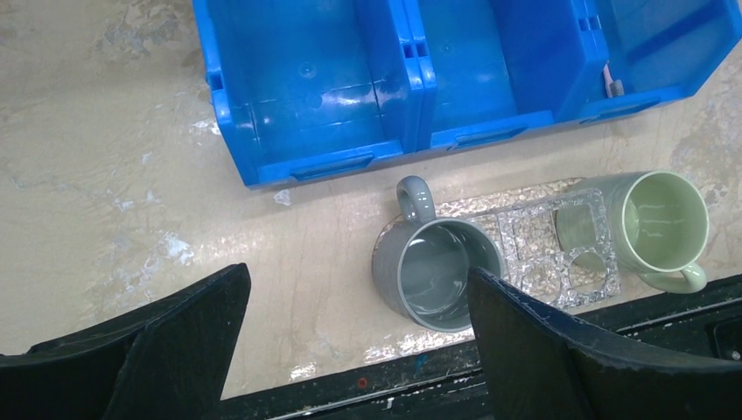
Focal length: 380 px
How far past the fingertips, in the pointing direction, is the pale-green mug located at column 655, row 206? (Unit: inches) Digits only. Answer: 6.7
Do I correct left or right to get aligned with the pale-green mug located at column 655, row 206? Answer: right
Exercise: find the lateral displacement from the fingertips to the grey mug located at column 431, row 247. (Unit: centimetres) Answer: right 6.3
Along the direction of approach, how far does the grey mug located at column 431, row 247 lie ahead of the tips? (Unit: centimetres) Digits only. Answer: 14.6
